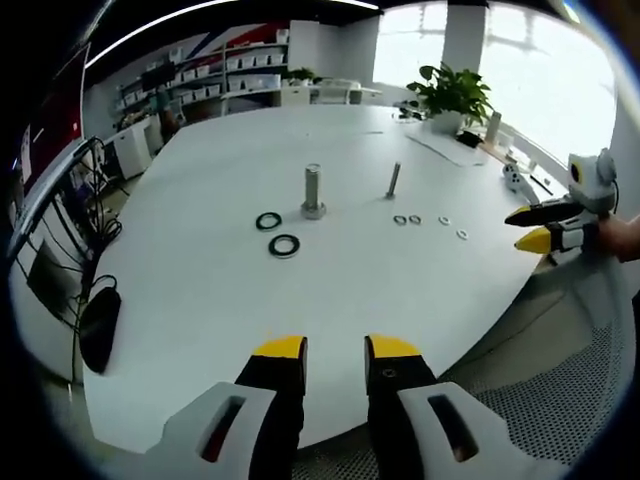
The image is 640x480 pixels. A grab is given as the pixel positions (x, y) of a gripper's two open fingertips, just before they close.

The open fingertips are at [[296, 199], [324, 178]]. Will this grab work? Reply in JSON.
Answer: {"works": true}

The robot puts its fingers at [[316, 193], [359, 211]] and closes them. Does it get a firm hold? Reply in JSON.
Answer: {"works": false, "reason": "finger_hits_object"}

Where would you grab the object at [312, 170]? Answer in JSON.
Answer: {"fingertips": [[297, 190], [328, 191]]}

